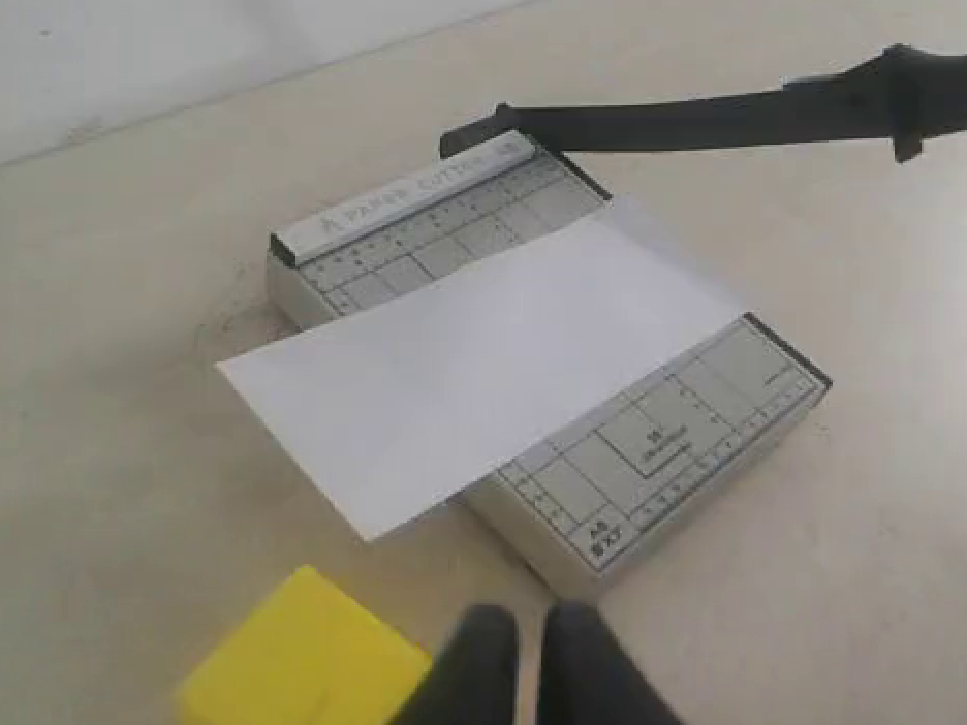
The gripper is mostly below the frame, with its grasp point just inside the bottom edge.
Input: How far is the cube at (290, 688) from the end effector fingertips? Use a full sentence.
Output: The distance from the fingertips to the cube at (290, 688) is 9.5 in.
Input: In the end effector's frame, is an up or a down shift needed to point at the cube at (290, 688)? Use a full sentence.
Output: In gripper coordinates, the vertical direction toward the cube at (290, 688) is down.
